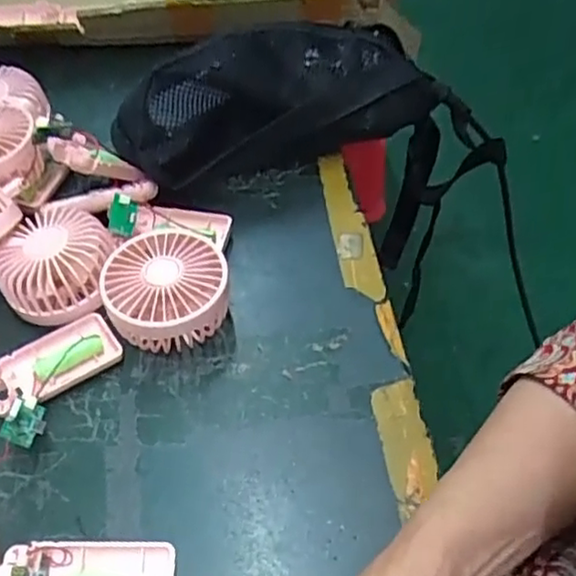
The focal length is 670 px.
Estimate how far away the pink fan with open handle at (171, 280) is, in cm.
47.9
